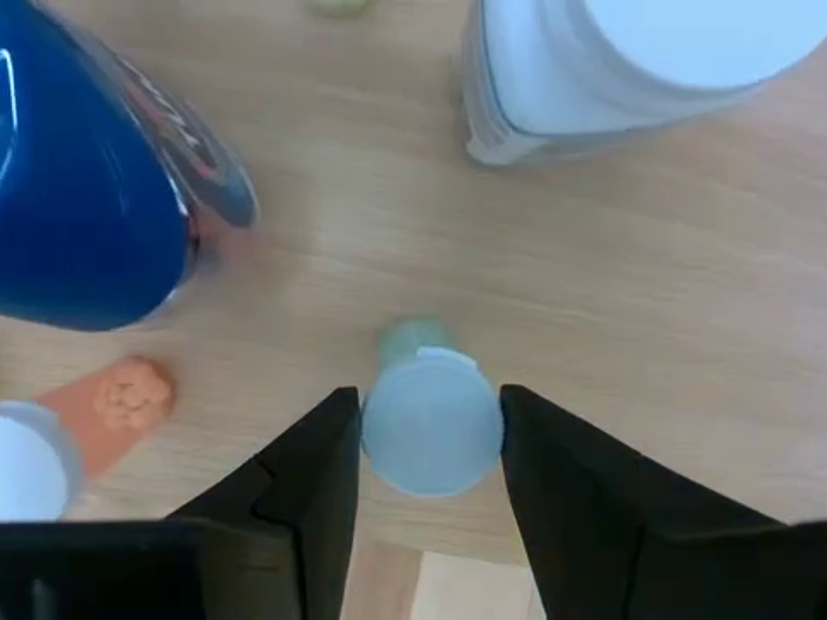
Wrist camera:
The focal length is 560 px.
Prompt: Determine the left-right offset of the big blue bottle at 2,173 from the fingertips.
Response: 5.5 cm to the left.

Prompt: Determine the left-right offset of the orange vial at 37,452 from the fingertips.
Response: 7.5 cm to the left.

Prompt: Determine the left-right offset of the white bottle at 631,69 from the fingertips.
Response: 2.4 cm to the right.

